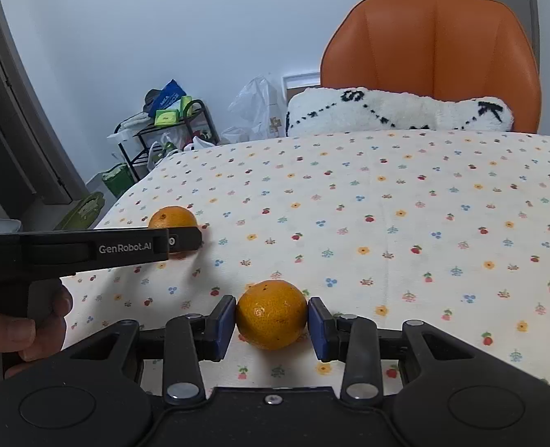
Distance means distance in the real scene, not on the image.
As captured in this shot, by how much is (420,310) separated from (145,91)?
6.675ft

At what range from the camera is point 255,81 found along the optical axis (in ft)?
4.397

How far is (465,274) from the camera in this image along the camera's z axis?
0.163m

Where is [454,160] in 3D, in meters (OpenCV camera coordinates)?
(0.171, -0.061, 0.252)

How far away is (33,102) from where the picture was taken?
1.730 metres

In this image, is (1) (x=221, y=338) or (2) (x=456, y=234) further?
(2) (x=456, y=234)

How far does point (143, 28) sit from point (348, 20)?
1.452 m

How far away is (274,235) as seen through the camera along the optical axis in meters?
0.238

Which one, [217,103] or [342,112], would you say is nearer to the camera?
[342,112]

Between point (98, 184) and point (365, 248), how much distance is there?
2.700 meters

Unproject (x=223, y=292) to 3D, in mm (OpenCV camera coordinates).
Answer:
(-36, 48, 206)

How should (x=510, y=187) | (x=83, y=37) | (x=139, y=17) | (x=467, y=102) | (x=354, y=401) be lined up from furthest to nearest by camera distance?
(x=83, y=37), (x=139, y=17), (x=467, y=102), (x=510, y=187), (x=354, y=401)

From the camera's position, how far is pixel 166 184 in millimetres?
359

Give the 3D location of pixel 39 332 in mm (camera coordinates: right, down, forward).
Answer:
(-137, 62, 130)

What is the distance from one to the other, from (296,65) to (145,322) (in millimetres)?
1516

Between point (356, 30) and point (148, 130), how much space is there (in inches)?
58.17

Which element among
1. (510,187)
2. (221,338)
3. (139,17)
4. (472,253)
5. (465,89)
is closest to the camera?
(221,338)

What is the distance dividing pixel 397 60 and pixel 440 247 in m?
0.538

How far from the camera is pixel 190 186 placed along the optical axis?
1.107 ft

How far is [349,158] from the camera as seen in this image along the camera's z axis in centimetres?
29.8

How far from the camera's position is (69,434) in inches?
1.38

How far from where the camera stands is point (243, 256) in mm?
229

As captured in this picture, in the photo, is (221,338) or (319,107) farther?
(319,107)
